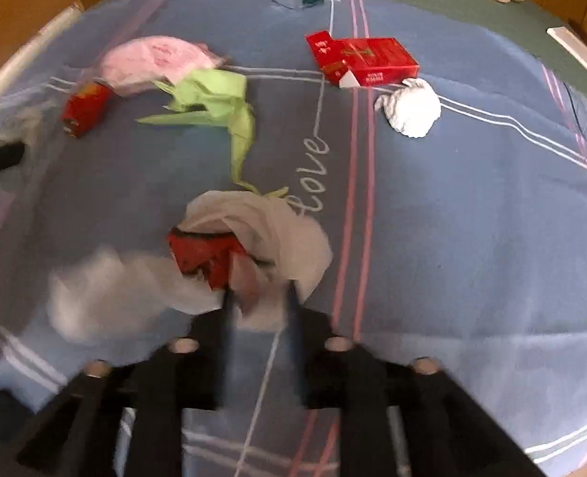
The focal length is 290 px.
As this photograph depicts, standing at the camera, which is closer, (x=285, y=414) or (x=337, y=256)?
(x=285, y=414)

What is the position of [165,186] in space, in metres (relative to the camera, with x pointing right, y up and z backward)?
(-0.095, 0.038, -0.199)

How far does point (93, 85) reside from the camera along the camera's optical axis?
208mm

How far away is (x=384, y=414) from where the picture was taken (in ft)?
0.18

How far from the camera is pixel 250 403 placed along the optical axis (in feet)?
0.47

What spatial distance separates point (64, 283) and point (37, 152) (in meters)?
0.18

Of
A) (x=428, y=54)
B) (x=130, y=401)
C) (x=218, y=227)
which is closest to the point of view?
(x=130, y=401)

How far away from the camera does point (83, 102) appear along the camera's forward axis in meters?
0.20

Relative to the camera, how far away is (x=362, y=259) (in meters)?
0.18

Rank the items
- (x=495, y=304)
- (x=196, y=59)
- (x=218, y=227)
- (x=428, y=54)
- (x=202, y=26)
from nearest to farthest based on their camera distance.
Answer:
(x=218, y=227) < (x=495, y=304) < (x=196, y=59) < (x=428, y=54) < (x=202, y=26)

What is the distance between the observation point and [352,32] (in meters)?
0.29

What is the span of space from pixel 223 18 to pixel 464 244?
394 millimetres

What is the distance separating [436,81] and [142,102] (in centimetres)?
30.8

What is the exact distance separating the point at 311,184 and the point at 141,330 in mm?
149

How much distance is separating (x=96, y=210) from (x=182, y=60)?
0.471 ft

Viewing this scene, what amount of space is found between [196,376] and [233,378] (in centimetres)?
8.8

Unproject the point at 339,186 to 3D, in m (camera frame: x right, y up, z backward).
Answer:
(0.033, 0.036, -0.200)

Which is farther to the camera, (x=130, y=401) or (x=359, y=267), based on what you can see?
(x=359, y=267)

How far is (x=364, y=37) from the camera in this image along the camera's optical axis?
282 mm

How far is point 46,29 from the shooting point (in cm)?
89.2

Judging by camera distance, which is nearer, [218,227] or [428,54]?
[218,227]

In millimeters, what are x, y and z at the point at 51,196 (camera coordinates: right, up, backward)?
(-220, 34, -196)

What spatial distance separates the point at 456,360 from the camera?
151mm
